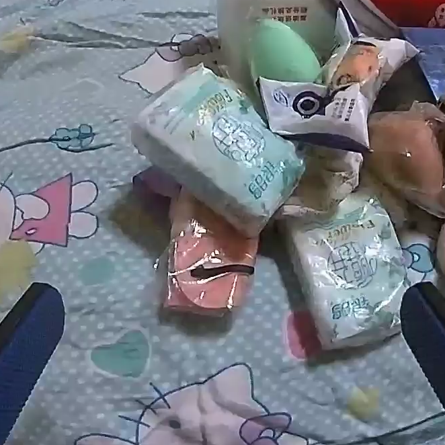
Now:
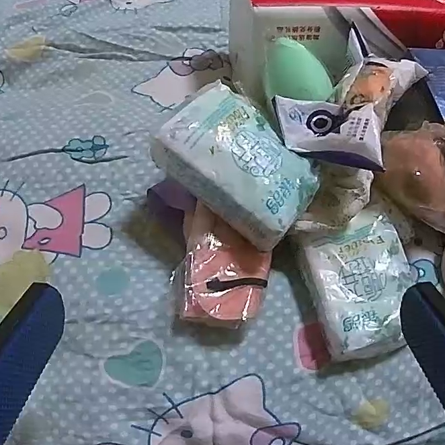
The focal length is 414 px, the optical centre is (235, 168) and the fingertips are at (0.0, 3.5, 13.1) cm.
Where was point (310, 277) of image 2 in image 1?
[298, 264]
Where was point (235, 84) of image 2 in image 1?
[221, 67]
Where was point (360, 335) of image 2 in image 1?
[350, 322]
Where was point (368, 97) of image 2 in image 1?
[354, 77]
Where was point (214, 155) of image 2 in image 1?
[194, 140]
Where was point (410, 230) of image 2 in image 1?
[403, 214]
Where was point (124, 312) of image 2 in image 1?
[110, 302]
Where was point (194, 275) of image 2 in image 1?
[177, 263]
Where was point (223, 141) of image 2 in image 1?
[203, 125]
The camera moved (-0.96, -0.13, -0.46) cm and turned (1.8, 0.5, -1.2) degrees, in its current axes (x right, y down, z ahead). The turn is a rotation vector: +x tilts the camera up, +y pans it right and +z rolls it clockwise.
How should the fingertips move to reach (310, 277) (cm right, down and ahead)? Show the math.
Match in image 1: (298, 264)
Lens distortion: too large to triangulate
Depth by eye ≈ 20.1 cm
Right of the camera ≈ 3.8 cm
Down from the camera ≈ 5.5 cm
From the fingertips = (right, down, depth) - fingertips = (3.8, 5.5, 20.1) - (0.0, 3.5, 13.1) = (3.8, 2.0, 7.0) cm
Would closing now pinch that exact spot? no
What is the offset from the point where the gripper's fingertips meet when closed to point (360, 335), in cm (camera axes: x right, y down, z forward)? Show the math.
Match in image 1: (350, 322)
Lens distortion: too large to triangulate
Depth by eye ≈ 17.8 cm
Right of the camera ≈ 5.9 cm
Down from the camera ≈ 7.9 cm
From the fingertips = (right, down, depth) - fingertips = (5.9, 7.9, 17.8) - (0.0, 3.5, 13.1) = (5.9, 4.4, 4.7) cm
Would closing now pinch that exact spot? no
